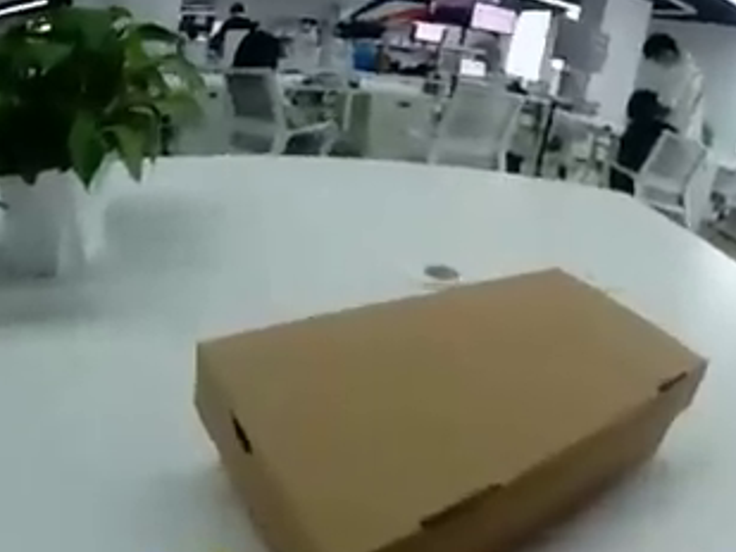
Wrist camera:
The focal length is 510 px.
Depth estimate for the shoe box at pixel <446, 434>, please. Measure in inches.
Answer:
Looks like 8.4 in.
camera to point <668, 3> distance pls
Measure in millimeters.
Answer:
Depth: 5077 mm.
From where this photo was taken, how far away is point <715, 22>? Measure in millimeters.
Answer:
Somewhere near 4693 mm.
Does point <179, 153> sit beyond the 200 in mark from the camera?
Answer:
No
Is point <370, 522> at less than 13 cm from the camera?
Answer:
No
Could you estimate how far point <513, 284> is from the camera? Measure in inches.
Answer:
14.3 in from the camera.
